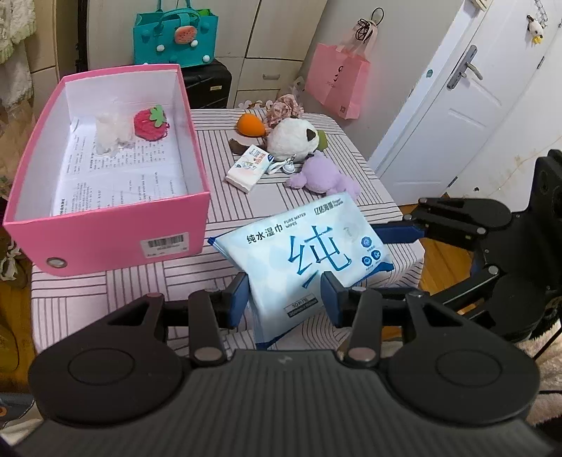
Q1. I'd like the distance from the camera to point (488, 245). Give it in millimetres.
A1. 142

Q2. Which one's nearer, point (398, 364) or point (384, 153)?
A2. point (398, 364)

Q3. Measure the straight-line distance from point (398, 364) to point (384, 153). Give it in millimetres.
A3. 1090

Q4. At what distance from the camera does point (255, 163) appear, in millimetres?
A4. 383

